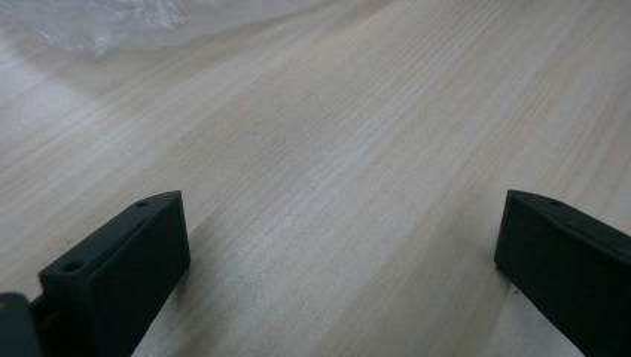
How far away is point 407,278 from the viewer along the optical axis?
9.8cm

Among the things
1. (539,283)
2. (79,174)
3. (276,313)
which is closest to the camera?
(539,283)

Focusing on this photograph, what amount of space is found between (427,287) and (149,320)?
7.5 cm

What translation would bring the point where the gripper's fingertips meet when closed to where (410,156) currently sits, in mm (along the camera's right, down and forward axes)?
(25, -15, 3)

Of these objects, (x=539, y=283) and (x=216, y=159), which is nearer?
(x=539, y=283)

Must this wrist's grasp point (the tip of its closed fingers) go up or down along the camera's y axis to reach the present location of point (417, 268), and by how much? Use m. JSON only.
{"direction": "down", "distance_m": 0.020}

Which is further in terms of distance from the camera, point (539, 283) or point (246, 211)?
point (246, 211)

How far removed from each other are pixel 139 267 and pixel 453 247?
88 mm

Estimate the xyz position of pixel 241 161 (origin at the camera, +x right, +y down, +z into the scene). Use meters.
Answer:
(-0.026, -0.006, 0.116)

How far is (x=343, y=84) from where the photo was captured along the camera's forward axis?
5.21 inches

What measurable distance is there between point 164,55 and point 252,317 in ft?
0.376

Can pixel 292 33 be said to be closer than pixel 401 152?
No

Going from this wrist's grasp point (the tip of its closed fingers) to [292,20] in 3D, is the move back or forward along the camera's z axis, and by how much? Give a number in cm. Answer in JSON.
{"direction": "forward", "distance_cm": 3.6}

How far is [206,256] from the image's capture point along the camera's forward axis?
0.101 meters

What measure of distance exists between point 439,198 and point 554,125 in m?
0.058

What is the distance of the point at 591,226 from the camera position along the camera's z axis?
65mm

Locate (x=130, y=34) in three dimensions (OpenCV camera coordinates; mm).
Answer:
(-82, -64, 142)

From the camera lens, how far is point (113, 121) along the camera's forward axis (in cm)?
12.4

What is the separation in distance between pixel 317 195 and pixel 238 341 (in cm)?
5.0

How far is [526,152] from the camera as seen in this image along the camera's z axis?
11.8 cm

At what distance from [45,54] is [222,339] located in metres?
0.144

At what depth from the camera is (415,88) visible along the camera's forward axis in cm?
13.1

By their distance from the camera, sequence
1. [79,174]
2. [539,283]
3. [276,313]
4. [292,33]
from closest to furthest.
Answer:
[539,283] → [276,313] → [79,174] → [292,33]

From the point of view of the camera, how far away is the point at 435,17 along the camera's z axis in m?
0.151

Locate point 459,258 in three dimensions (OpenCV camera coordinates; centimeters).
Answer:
(4.5, 2.5, 10.1)

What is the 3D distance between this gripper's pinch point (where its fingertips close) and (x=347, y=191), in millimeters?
4

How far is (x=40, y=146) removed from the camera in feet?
0.388
